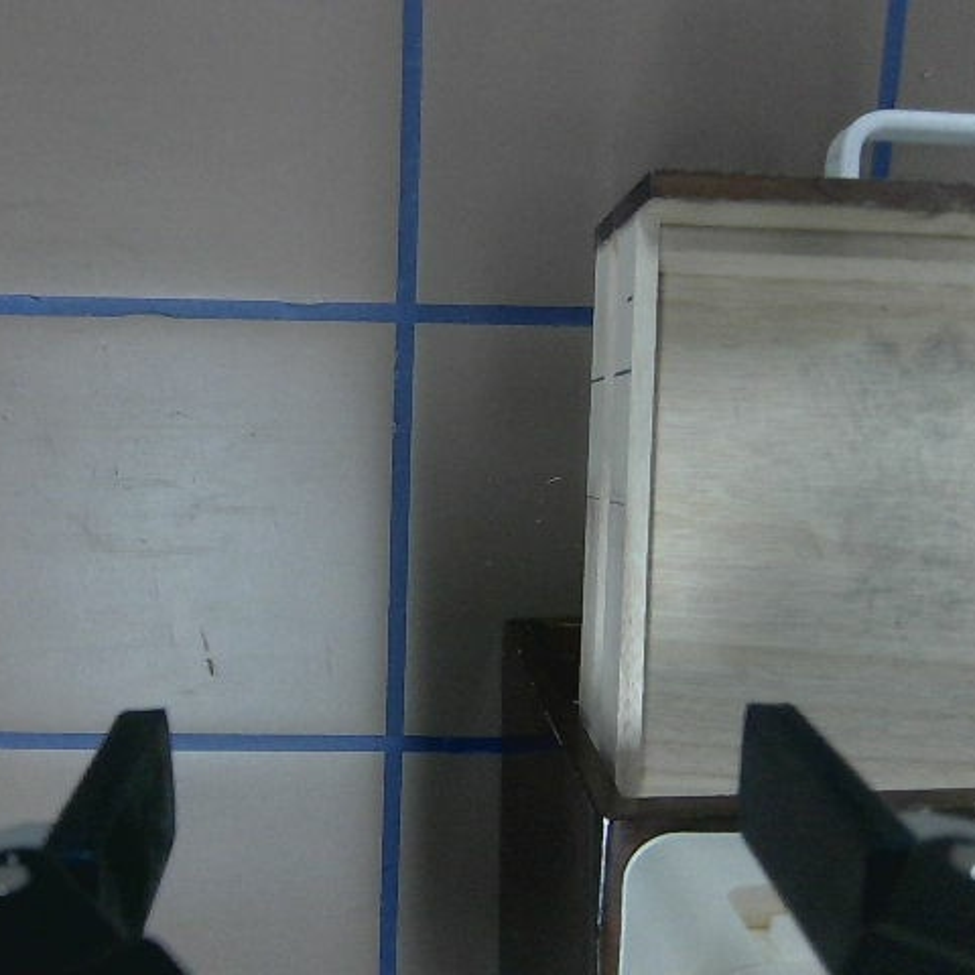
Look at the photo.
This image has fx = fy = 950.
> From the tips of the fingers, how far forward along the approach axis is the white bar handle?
roughly 22.5 centimetres
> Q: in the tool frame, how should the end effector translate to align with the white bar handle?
right 17.0 centimetres; up 13.0 centimetres
